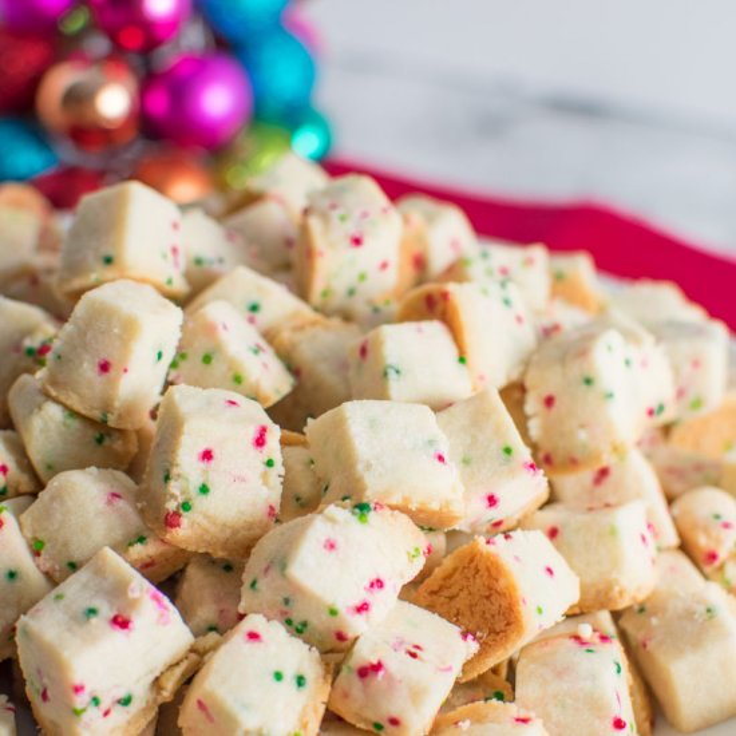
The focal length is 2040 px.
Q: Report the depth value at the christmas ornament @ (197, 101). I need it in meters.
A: Approximately 0.370 m.
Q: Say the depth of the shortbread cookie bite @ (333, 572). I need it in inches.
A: Approximately 9.1 in.
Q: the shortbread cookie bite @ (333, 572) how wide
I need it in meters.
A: Approximately 0.015 m.
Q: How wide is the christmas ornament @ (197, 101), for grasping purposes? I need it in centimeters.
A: Approximately 2.0 cm.
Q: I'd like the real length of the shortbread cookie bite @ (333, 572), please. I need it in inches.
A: Approximately 0.9 in.
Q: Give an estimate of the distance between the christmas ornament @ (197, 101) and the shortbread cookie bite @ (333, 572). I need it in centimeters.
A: Approximately 15.7 cm.
